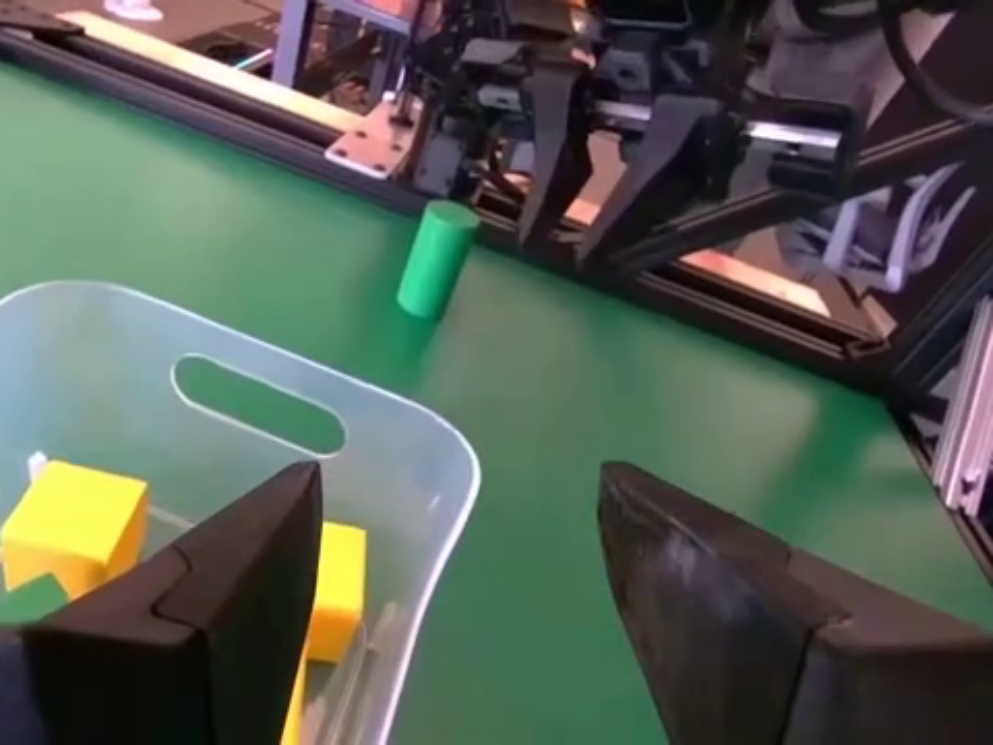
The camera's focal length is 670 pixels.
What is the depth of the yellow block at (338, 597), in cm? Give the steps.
Real span ≈ 4.0 cm
Opposite edges: (330, 660), (348, 527)
Apparent span = √((348 − 330)² + (660 − 527)²) = 134 px
Distance = focal length × real span ÷ apparent span = 670 × 4.0 ÷ 134 = 20.0 cm
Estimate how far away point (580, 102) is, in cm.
30.3
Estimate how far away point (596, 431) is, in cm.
34.8
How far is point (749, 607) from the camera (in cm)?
6.7
